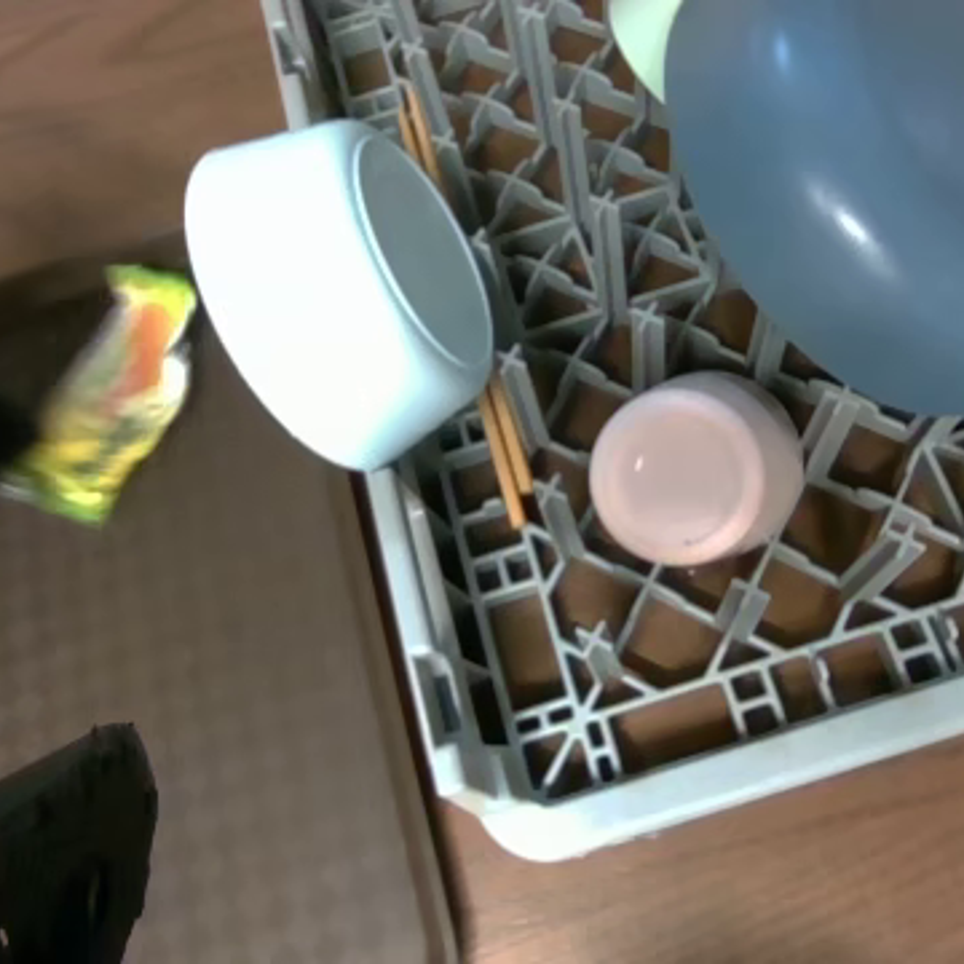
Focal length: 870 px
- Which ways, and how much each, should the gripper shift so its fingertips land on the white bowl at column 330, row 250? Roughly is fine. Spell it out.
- Left three inches, up one inch, forward seven inches
